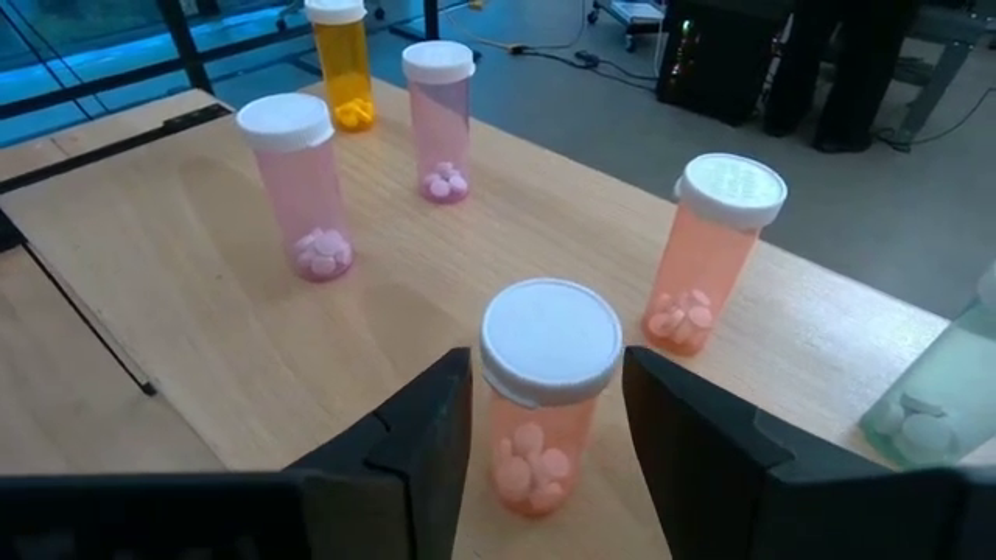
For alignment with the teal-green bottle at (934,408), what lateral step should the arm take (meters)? 0.102 m right
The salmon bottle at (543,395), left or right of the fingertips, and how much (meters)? 0.004 m left
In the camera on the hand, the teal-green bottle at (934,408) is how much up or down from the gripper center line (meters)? 0.022 m down
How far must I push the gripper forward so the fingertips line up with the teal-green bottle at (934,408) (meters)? 0.015 m
